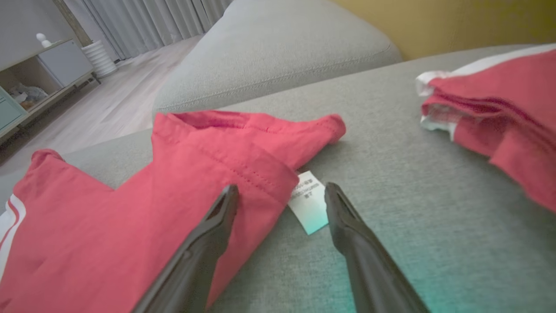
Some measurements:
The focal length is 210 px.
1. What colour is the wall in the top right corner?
The wall there is a mustard yellow.
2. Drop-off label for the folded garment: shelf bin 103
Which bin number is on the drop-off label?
The label says shelf bin 103.
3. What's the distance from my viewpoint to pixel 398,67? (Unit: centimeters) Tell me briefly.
Maybe 25.4 cm.
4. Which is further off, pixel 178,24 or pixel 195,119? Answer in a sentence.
That would be pixel 178,24.
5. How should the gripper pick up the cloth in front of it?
Pinch a fold gently, then lift slowly
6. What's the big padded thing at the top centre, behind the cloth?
A grey cushion
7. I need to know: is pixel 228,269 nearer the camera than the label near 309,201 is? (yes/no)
yes
